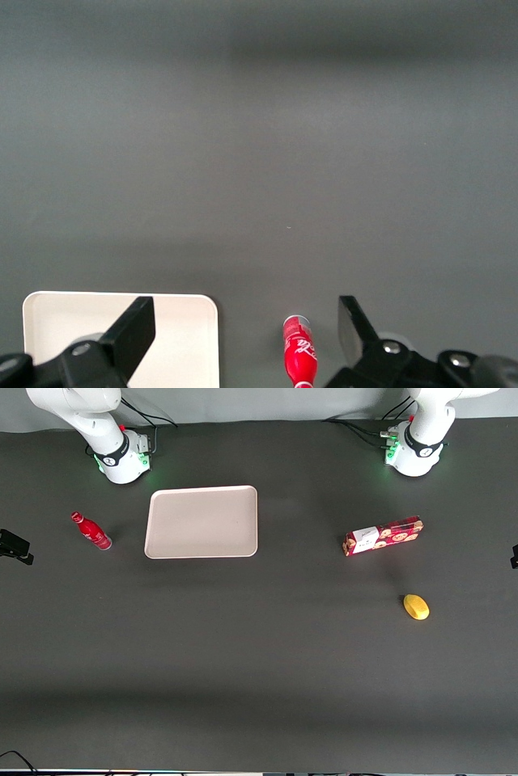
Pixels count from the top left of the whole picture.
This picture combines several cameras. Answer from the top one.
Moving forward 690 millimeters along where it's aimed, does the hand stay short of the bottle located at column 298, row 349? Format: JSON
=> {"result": false}
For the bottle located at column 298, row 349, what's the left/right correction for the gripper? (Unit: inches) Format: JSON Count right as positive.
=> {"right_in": 2.6}
